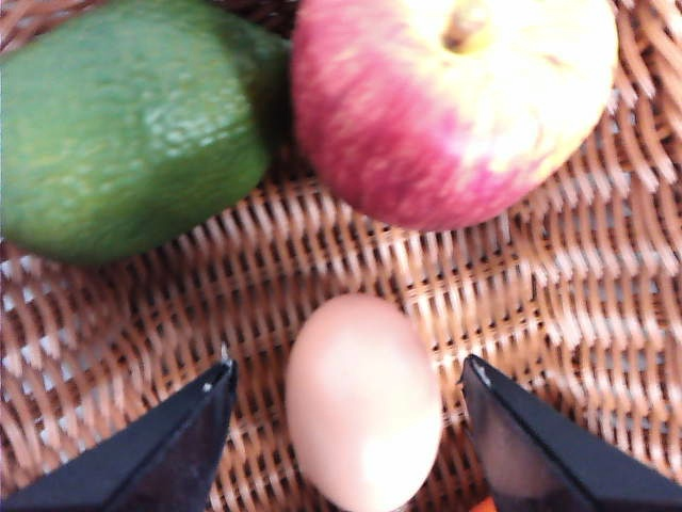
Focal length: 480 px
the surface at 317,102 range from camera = 97 millimeters
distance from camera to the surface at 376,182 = 101 millimeters
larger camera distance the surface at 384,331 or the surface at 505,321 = the surface at 505,321
